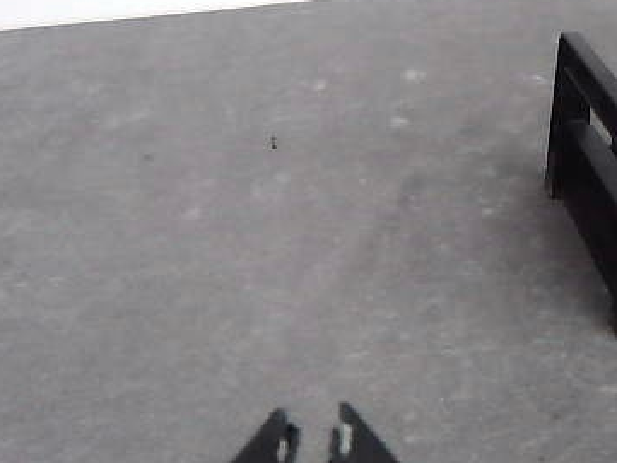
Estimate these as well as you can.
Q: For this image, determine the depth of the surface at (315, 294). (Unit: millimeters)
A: 340
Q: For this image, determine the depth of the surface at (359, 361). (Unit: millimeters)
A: 301
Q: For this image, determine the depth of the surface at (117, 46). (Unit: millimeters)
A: 658
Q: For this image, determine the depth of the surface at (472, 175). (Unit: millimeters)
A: 415
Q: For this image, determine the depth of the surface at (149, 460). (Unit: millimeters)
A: 270
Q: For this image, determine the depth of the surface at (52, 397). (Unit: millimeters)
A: 302
